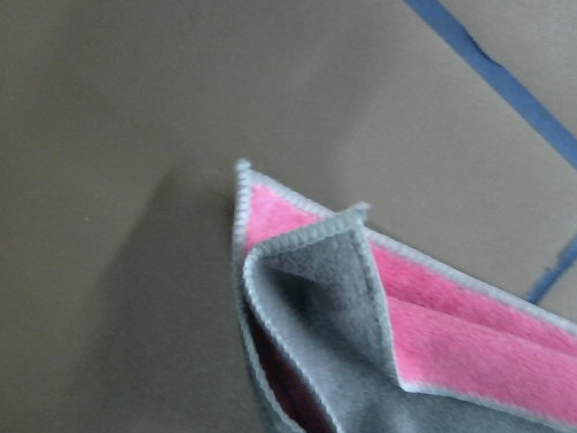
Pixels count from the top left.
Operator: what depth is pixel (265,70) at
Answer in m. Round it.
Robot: about 0.21 m
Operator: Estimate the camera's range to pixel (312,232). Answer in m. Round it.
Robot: about 0.20 m
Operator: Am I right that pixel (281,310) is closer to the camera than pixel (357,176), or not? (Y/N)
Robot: Y
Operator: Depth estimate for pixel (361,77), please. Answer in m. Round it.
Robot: about 0.22 m
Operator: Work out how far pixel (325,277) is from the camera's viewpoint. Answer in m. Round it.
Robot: about 0.20 m
